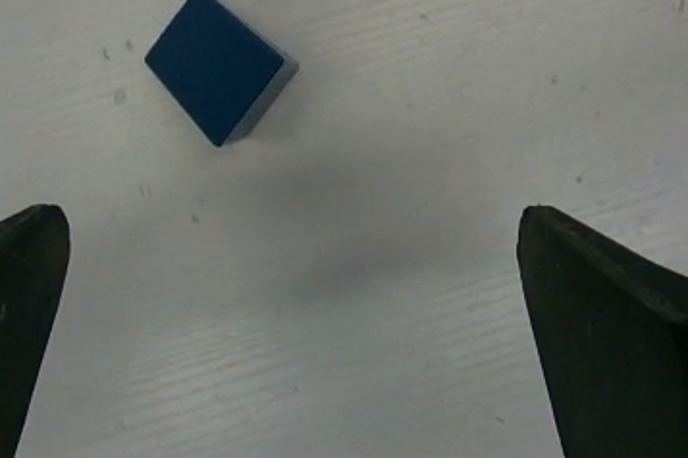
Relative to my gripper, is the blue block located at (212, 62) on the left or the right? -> left
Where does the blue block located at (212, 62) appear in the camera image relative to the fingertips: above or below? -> above
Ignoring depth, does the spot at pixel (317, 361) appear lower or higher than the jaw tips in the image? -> lower
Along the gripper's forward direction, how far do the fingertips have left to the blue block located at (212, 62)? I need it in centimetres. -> 7.7
